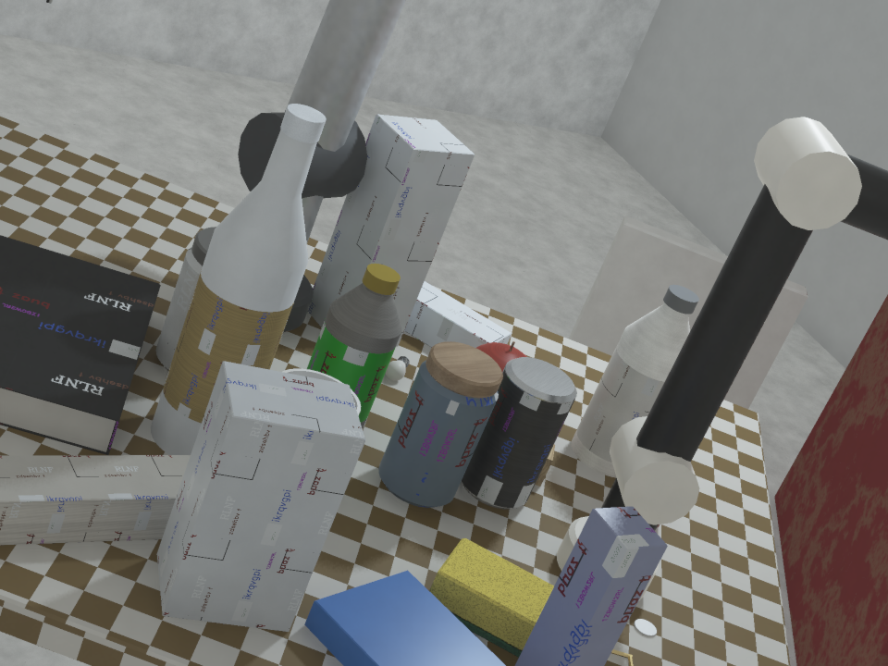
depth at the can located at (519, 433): 1.30 meters.
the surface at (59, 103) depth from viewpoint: 3.59 meters.
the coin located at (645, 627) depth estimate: 1.26 meters.
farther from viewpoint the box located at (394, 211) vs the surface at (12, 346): The box located at (394, 211).
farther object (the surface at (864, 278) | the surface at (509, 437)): The surface at (864, 278).
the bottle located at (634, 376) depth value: 1.41 meters.
